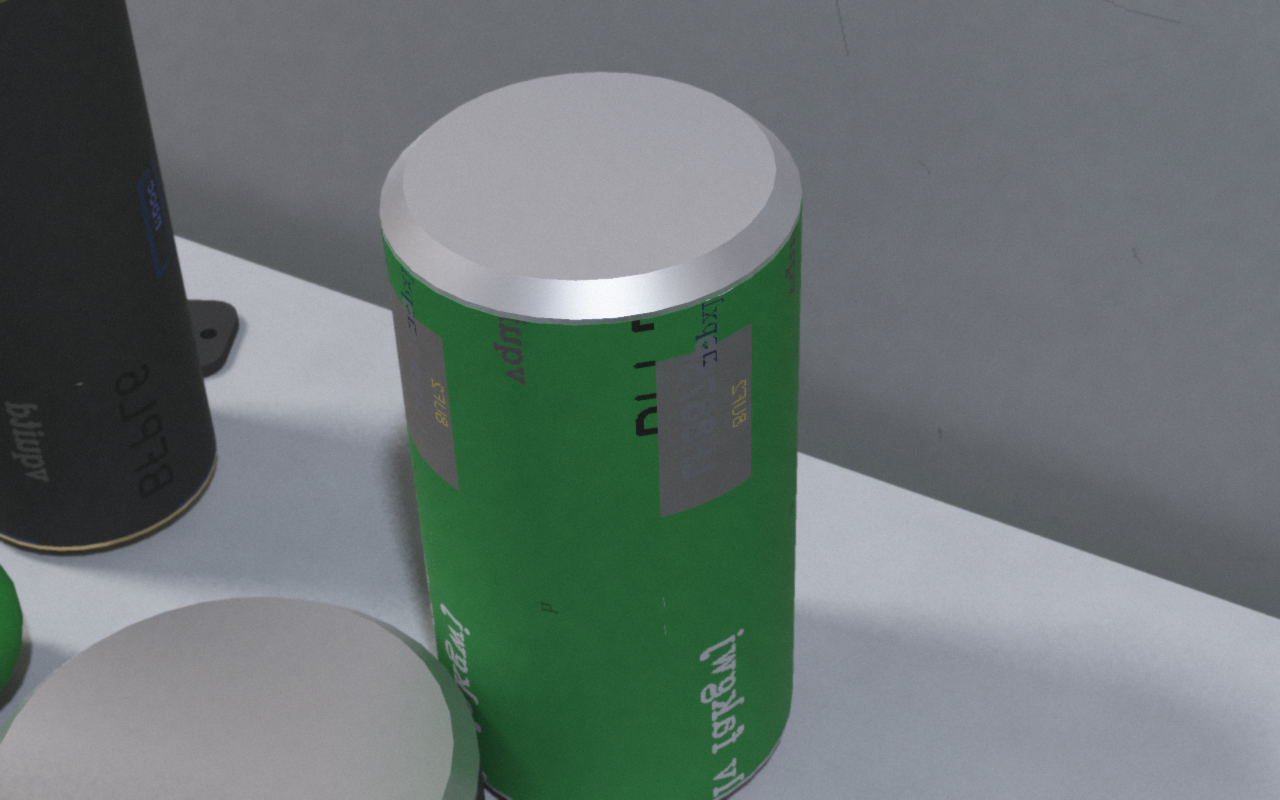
Any idea how far the can located at (604,428) is from point (639,763)? (in millimeters) A rough figure will do. -> 77
What's the extra depth of point (973,717) beyond the can located at (604,428)? (in millimeters) A rough figure will do. -> 82
point (9,28) further from lens than point (570,353) -> yes
Can you tell how far point (550,664) is from the camera? (in millimeters) A rough figure will do. -> 361
Depth-wise, which is further back, point (639,763) or point (735,324)? -> point (639,763)
What's the as-the-crow-flies distance from point (550,664) to point (973,717)? (in millimeters) A rough figure will do. -> 92
